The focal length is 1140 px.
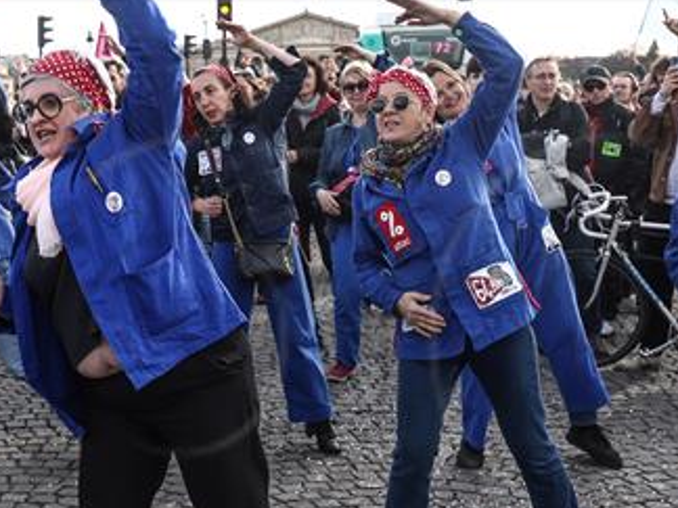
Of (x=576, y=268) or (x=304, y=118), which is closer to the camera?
(x=576, y=268)

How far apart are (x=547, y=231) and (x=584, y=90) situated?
4267 millimetres

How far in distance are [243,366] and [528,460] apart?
1283 millimetres

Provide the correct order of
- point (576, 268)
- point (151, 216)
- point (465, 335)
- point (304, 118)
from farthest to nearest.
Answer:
point (304, 118) > point (576, 268) > point (465, 335) > point (151, 216)

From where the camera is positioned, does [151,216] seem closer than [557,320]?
Yes

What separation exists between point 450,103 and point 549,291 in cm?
112

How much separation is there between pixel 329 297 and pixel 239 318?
6.98m

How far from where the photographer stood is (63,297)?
2.97 m

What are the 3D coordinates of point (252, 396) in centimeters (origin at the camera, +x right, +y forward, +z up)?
(-24, 312, -39)

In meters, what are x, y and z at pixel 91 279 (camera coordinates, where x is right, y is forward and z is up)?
(-0.63, 2.86, -0.06)

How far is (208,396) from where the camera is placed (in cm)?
300

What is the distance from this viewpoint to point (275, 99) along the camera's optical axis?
5699 millimetres

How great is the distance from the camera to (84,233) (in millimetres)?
2864

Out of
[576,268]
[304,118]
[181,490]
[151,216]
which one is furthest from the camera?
[304,118]

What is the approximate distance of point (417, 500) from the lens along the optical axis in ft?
13.0

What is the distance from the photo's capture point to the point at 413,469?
3.95 meters

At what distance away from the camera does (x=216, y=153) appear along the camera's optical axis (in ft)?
19.3

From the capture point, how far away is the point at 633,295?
785 cm

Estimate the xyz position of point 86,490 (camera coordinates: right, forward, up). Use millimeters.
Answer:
(-696, 3087, -655)

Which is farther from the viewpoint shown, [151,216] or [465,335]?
[465,335]

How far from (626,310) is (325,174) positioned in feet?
7.36

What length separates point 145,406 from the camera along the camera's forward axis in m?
2.98

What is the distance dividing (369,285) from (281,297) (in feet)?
5.60
